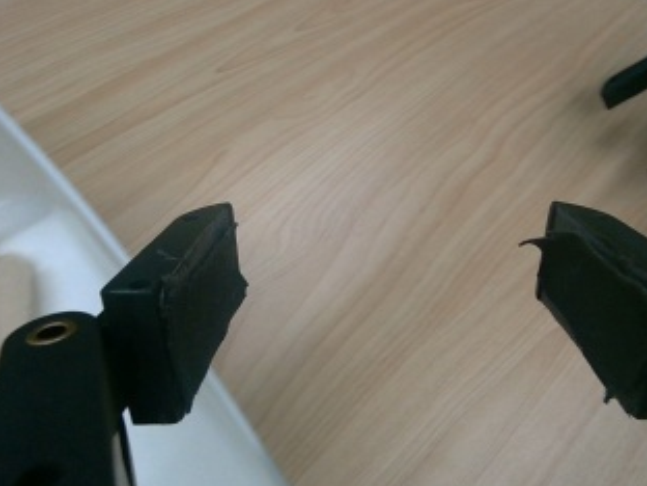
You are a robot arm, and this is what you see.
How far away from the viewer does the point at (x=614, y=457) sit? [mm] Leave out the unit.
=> 225
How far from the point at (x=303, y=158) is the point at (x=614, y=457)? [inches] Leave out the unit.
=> 10.0
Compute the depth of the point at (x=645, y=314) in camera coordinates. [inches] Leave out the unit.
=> 2.7
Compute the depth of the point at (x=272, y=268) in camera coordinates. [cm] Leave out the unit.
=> 27.0
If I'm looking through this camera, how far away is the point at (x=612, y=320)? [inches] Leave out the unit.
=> 3.0
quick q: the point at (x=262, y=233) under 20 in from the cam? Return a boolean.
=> True
